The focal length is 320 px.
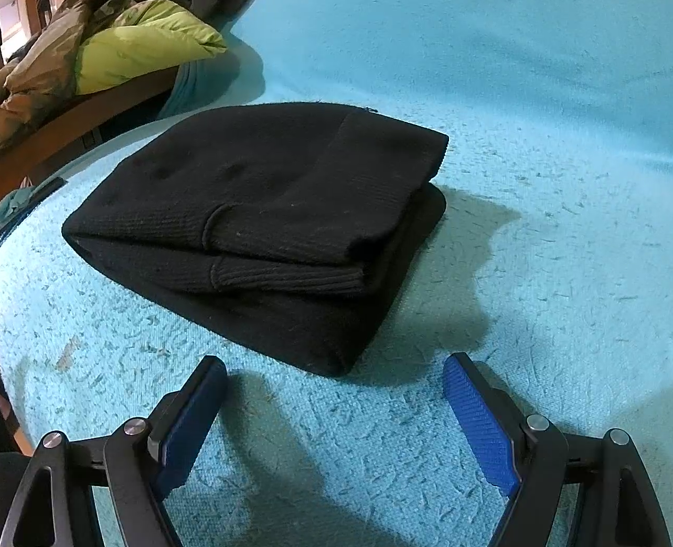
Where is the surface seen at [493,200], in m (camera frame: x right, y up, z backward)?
(0.109, 0.050, -0.201)

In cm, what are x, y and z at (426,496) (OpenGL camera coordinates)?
(2.8, -6.9, -8.0)

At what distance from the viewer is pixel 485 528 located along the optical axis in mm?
68

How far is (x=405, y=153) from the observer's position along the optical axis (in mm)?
141

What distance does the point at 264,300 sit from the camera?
0.348 feet

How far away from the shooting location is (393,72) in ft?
1.467

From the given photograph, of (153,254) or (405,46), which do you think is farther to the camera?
(405,46)

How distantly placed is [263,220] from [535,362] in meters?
0.118

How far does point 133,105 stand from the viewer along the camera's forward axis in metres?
0.570

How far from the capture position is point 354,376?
0.116 metres

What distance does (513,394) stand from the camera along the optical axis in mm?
101

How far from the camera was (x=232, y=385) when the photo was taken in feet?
0.378

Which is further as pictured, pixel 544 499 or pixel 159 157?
pixel 159 157

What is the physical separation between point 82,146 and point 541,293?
831mm

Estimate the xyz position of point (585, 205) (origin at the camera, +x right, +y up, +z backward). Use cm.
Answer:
(19.2, 5.2, -19.1)

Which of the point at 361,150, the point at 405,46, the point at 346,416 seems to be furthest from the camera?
the point at 405,46

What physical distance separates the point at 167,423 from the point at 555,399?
0.132 metres

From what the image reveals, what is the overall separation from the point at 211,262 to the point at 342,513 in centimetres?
9.3

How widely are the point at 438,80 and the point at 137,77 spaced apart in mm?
645

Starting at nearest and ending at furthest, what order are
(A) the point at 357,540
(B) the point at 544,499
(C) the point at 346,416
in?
1. (B) the point at 544,499
2. (A) the point at 357,540
3. (C) the point at 346,416

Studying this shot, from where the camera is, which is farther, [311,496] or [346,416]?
[346,416]

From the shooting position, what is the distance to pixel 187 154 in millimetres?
161

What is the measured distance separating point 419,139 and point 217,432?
153 mm
